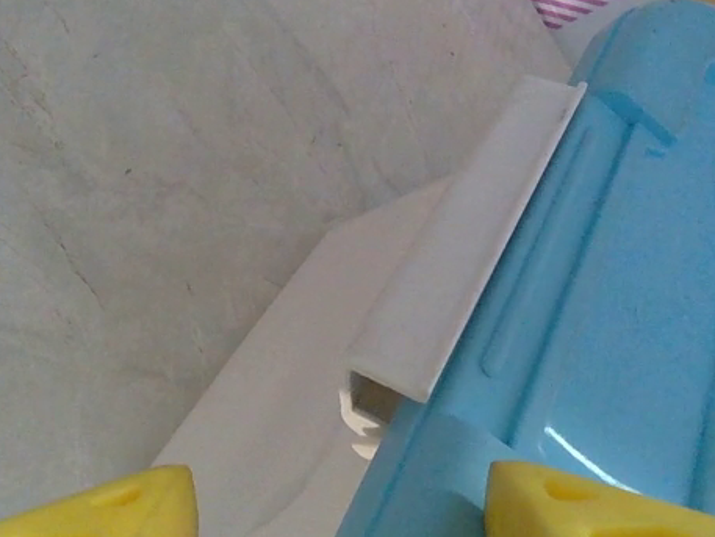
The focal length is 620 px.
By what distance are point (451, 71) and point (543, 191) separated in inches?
11.68

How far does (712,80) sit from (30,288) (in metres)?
0.23

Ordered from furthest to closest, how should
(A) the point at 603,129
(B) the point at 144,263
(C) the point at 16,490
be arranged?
(B) the point at 144,263, (C) the point at 16,490, (A) the point at 603,129

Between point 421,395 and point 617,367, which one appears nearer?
point 421,395

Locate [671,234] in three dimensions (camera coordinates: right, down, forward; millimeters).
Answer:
(73, -8, 145)

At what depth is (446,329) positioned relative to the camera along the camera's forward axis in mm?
112

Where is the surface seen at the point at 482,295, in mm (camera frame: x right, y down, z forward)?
(23, 5, 117)

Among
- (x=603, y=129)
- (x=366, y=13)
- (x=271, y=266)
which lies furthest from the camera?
(x=366, y=13)

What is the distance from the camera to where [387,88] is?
363mm

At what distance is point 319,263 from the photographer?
28.9 centimetres

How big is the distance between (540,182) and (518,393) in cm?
4.7

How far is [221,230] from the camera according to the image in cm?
27.9

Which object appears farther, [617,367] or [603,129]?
[603,129]

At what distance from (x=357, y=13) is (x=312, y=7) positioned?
0.109ft

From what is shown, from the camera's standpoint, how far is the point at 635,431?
12.2cm

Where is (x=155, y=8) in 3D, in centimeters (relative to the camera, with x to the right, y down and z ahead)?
(-9.1, -11.7, 27.1)

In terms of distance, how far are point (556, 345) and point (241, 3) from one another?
25.5 cm

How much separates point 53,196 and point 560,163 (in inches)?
7.44

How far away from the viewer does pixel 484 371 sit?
0.354 feet

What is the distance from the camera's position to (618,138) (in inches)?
5.79

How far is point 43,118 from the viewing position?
9.19 inches

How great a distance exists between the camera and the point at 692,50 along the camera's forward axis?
170 mm

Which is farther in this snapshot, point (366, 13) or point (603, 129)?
point (366, 13)
